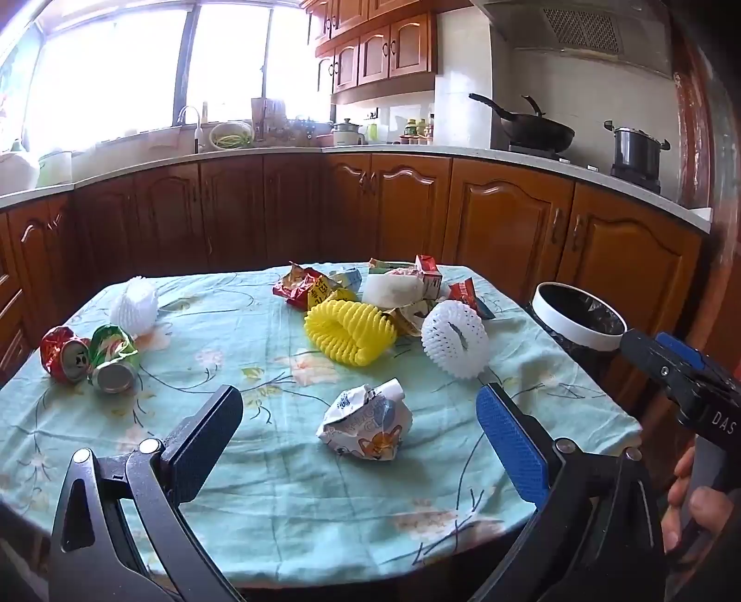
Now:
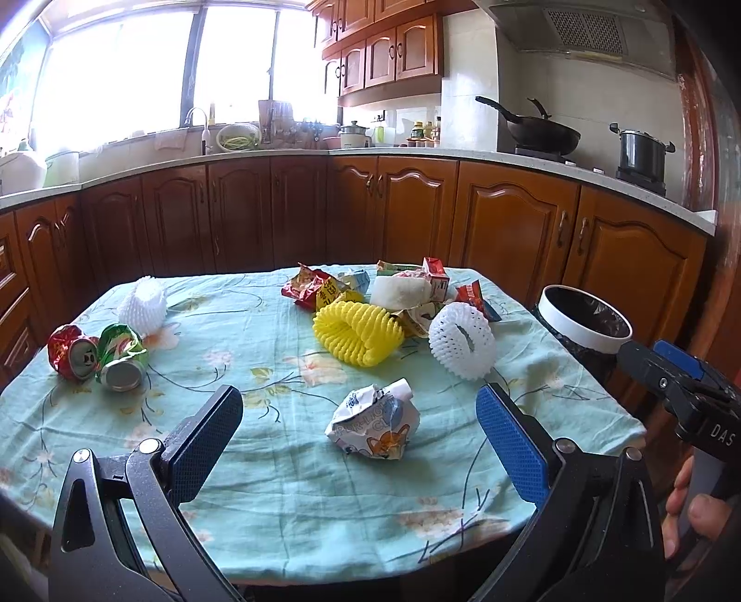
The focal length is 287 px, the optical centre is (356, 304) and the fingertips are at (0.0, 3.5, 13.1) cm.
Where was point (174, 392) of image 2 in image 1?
[165, 394]
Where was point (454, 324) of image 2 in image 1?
[446, 322]
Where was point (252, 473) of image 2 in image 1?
[244, 476]
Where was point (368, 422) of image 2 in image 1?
[360, 423]
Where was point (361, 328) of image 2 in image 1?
[352, 327]
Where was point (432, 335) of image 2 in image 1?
[425, 334]
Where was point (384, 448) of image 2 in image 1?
[376, 450]
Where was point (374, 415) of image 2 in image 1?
[366, 416]
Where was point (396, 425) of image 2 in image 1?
[388, 426]
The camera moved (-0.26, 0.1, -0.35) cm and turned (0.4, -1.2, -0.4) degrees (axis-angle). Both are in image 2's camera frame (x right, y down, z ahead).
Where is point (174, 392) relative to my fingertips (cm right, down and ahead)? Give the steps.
In image 1: (165, 394)
Lens distortion: too large to triangulate
Estimated depth ~ 24.7 cm
Right of the camera ~ -19.2 cm
Down from the camera ~ 9.3 cm
Offset = (right, down, depth) - fingertips = (-19.2, 9.3, 24.7) - (0.0, 3.5, 13.1) = (-19.2, 5.8, 11.6) cm
Between the fingers? no
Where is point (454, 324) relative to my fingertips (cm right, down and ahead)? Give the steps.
In image 1: (446, 322)
Lens distortion: small
With the camera's turn undone = (446, 322) rotated by (-0.4, 1.2, 0.4) degrees = (453, 325)
Disparity in x = 453 - 454 = -1 px, too small to triangulate
Estimated depth ~ 27.9 cm
Right of the camera ~ 9.9 cm
Down from the camera ~ 2.0 cm
Offset = (right, down, depth) - fingertips = (9.9, 2.0, 27.9) - (0.0, 3.5, 13.1) = (9.9, -1.5, 14.8) cm
Between the fingers? no
